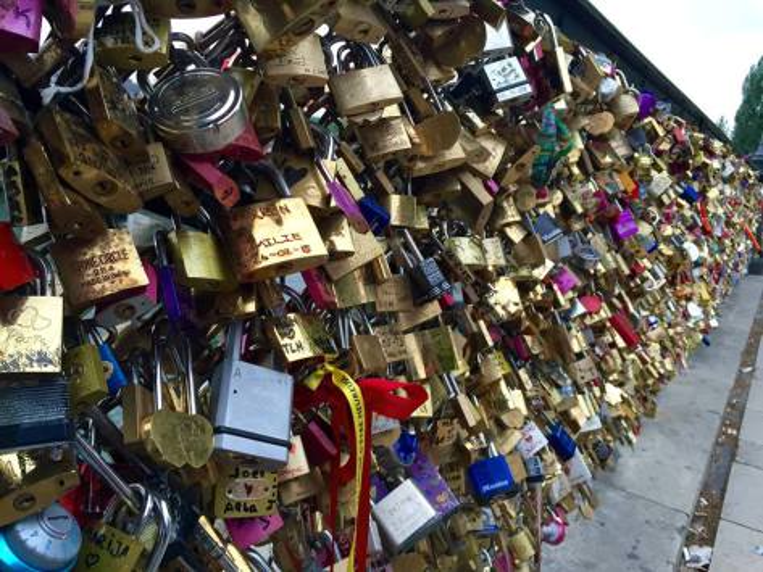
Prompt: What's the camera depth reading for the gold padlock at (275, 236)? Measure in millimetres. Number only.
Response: 721

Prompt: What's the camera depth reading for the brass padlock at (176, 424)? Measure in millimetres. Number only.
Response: 684

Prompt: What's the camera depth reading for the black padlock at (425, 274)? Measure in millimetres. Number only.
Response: 951

